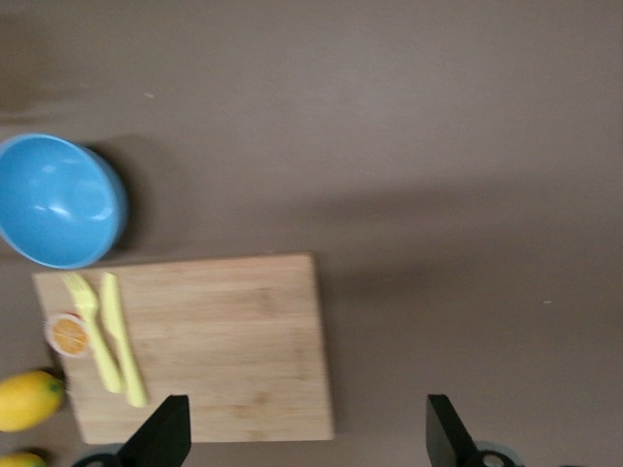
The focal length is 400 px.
Determine whether the board at x=216, y=341 is positioned to the right of the gripper in the frame. True or false?
false
After going 10cm forward, am I still short of the board at x=216, y=341? True or false?
true
